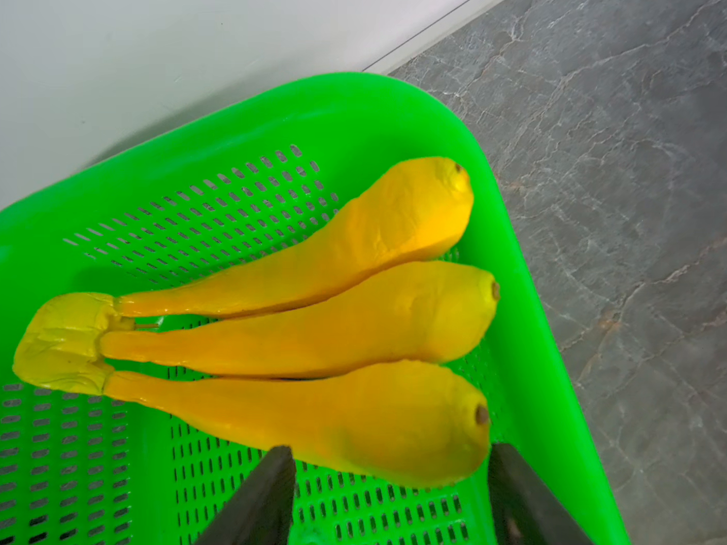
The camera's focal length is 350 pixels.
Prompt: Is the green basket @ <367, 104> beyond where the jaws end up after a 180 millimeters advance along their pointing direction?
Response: no

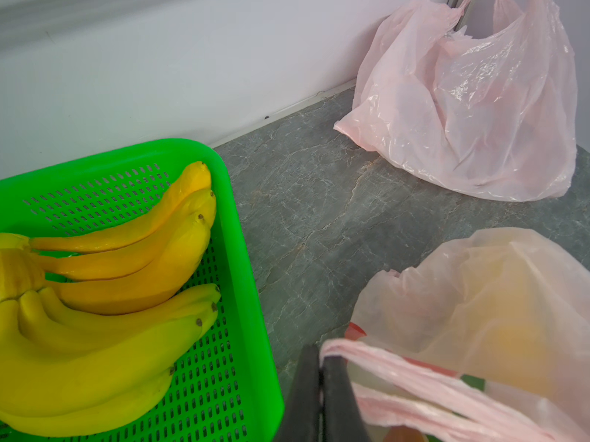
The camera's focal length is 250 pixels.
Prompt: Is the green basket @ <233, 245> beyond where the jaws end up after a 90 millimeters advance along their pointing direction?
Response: yes

